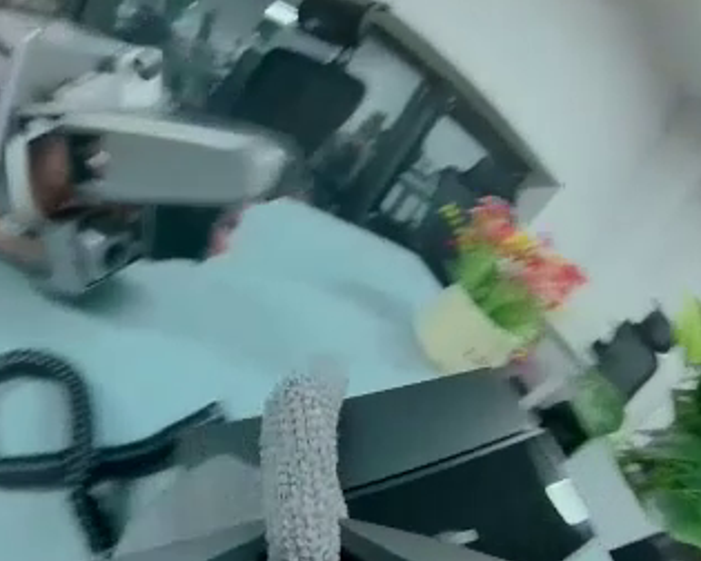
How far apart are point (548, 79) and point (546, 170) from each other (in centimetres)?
70.3

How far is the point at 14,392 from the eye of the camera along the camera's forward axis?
0.127 metres

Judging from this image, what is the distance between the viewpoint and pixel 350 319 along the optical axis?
0.410 metres

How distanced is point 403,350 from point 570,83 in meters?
2.574

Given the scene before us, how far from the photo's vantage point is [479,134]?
7.770 ft

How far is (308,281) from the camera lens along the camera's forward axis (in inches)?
16.93

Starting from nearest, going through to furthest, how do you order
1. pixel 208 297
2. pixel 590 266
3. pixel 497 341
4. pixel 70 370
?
pixel 70 370
pixel 208 297
pixel 497 341
pixel 590 266

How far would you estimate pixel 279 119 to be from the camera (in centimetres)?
108.3

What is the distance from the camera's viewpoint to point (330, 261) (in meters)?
0.520

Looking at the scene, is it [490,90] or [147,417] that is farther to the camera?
[490,90]

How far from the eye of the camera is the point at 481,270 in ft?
1.434

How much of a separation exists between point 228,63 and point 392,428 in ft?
6.345

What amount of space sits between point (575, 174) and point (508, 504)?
305.2cm

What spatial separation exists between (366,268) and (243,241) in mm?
228

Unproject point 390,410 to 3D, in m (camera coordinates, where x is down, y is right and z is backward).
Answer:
(0.072, 0.024, -0.178)

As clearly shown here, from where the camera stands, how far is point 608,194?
2.698 meters

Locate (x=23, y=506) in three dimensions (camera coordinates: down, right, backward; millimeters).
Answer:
(96, -149, -88)

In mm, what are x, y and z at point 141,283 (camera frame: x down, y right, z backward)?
(-3, -181, -262)

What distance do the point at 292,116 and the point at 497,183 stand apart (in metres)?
1.546

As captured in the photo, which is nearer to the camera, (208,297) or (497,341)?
(208,297)

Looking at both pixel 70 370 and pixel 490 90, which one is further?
pixel 490 90

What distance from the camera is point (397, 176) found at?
2399mm

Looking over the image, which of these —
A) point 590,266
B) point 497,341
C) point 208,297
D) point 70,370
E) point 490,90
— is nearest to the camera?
point 70,370
